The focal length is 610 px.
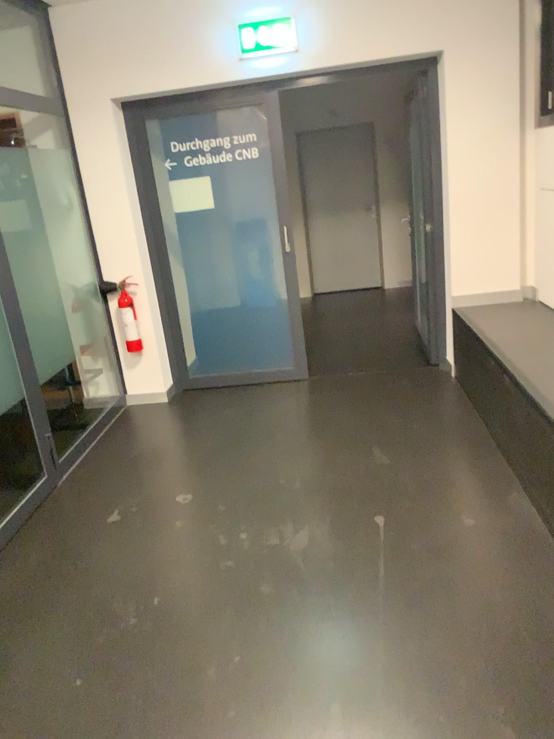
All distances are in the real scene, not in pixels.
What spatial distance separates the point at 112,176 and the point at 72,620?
283 centimetres

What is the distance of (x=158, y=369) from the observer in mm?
4453

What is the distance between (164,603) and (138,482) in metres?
1.07

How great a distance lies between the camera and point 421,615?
2051 millimetres

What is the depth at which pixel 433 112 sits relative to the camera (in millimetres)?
3861

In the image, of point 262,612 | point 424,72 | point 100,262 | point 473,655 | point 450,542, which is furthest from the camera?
point 100,262

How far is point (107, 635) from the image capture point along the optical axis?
84.1 inches

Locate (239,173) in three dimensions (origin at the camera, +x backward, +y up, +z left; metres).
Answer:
(-4.17, 1.28, 0.25)

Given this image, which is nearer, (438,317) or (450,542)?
(450,542)

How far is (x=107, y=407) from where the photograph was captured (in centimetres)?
434

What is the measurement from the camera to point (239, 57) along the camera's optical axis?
12.3 feet

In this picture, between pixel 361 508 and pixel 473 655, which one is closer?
pixel 473 655

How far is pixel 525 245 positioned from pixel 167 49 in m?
2.58

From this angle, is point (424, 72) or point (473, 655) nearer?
point (473, 655)

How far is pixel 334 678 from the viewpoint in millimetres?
1841

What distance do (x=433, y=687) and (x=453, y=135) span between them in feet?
10.4

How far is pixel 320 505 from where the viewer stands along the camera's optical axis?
9.26 ft

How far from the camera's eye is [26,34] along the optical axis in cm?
375

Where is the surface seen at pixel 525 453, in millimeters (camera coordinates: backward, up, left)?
(-2748, -413, -1122)

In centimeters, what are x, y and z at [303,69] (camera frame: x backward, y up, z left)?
(-374, 179, -17)

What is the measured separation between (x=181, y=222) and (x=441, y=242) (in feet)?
5.85

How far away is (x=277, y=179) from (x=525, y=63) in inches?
65.1

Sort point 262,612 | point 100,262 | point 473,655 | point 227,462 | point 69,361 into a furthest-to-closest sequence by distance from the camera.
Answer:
point 69,361, point 100,262, point 227,462, point 262,612, point 473,655
